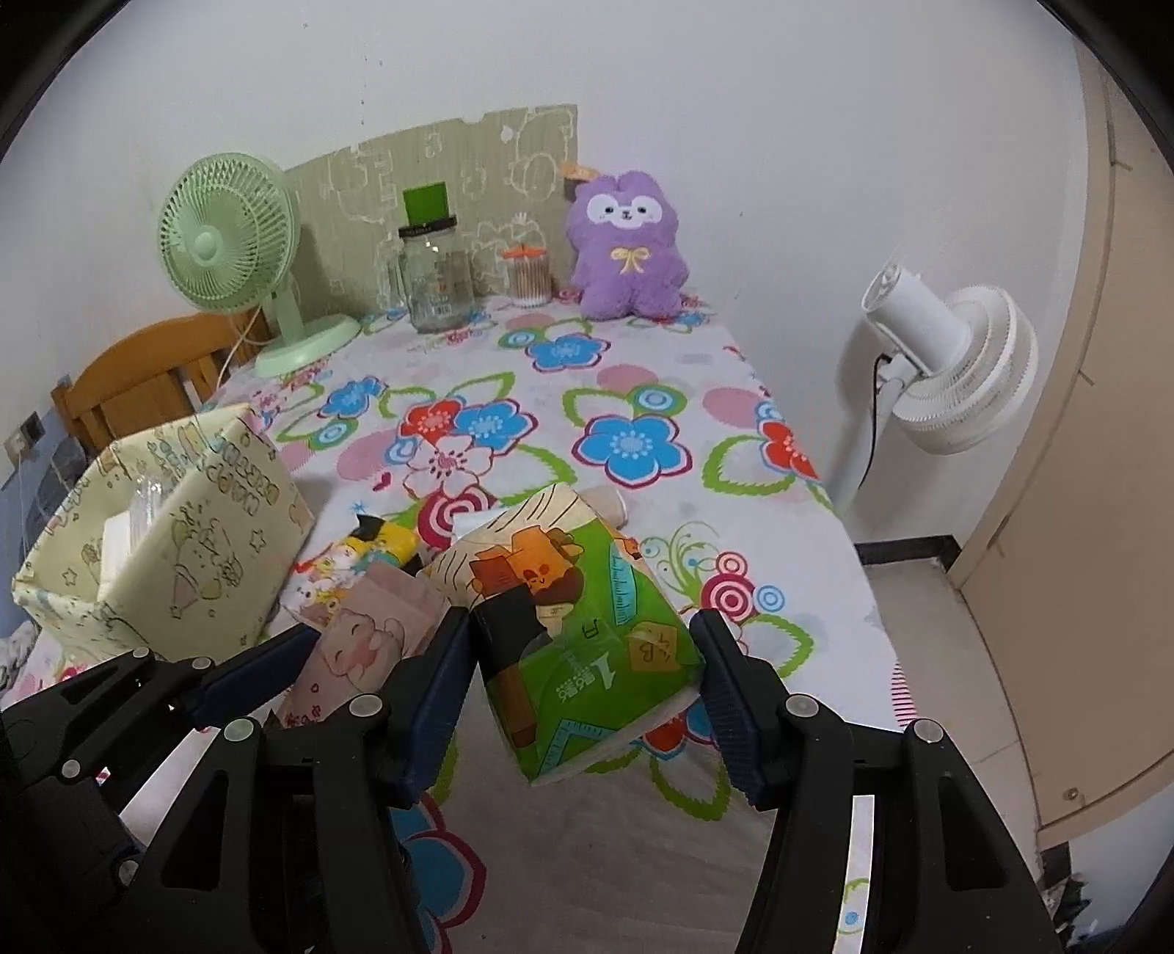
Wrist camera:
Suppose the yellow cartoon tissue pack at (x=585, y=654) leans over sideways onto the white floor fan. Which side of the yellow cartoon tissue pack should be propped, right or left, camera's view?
right

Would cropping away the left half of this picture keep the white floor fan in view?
yes

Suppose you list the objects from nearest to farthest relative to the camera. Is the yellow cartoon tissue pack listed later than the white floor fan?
no

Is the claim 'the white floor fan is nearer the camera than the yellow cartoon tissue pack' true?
no

